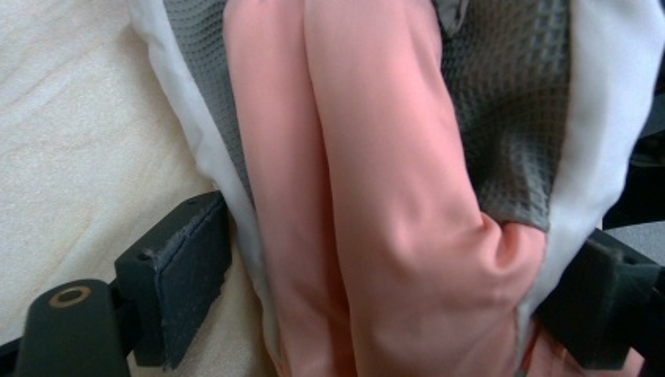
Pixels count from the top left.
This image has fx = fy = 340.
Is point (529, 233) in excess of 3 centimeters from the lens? Yes
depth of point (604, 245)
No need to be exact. 7 centimeters
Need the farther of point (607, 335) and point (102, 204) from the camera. Point (102, 204)
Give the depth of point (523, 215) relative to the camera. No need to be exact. 7 centimeters
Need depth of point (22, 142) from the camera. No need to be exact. 9 centimeters
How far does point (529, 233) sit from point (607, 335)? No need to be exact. 3 centimeters
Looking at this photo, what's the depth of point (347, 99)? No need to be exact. 6 centimeters
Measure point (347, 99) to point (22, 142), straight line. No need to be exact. 9 centimeters
